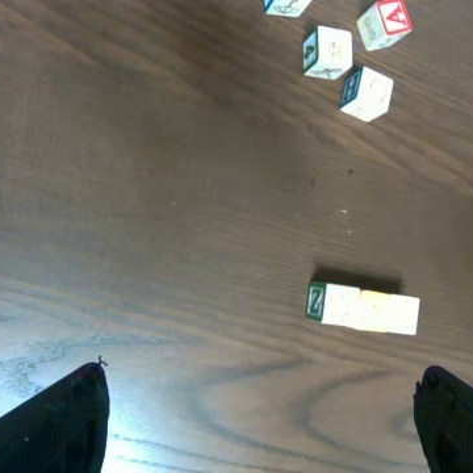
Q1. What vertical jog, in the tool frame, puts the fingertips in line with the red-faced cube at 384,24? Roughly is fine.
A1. Up 0.08 m

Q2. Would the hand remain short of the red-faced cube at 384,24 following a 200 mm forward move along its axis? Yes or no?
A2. Yes

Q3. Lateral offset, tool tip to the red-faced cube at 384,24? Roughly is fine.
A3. Right 0.10 m

